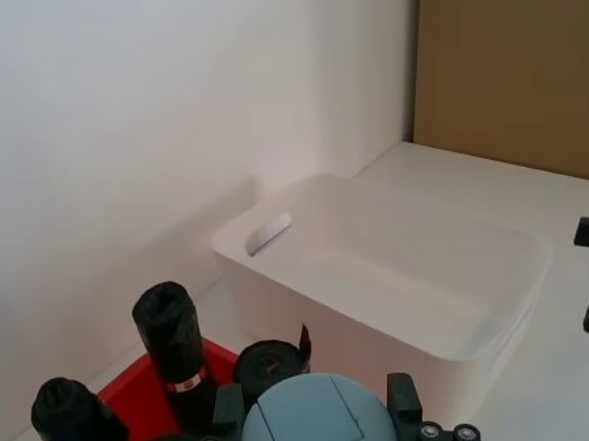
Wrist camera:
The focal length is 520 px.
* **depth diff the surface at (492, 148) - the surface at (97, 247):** 371 mm
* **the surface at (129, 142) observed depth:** 502 mm
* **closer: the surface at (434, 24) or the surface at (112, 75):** the surface at (112, 75)
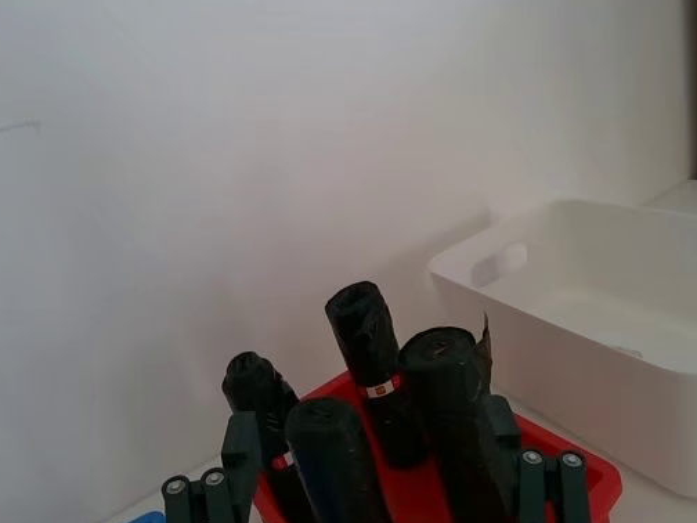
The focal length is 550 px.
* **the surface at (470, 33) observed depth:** 595 mm
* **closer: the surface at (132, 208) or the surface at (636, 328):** the surface at (132, 208)
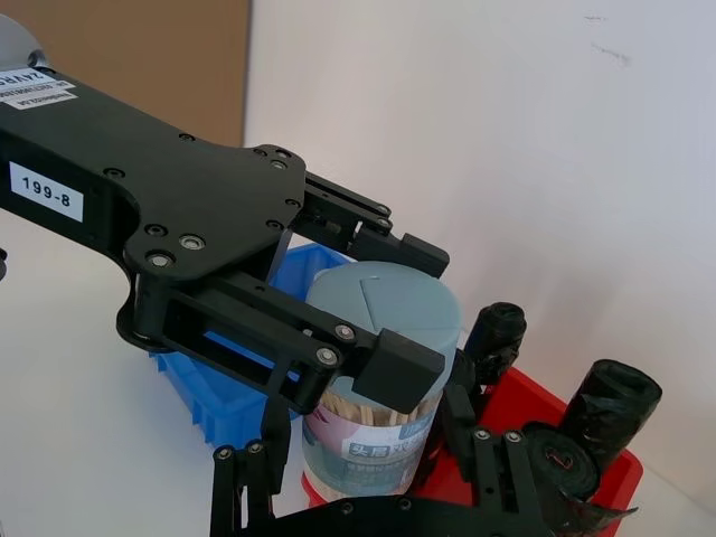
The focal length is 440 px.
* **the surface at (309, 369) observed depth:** 116 mm
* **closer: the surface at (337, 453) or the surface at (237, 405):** the surface at (337, 453)
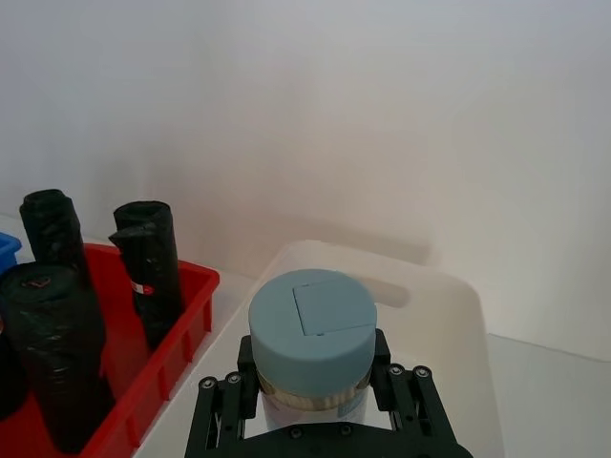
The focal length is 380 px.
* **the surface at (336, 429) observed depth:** 106 mm
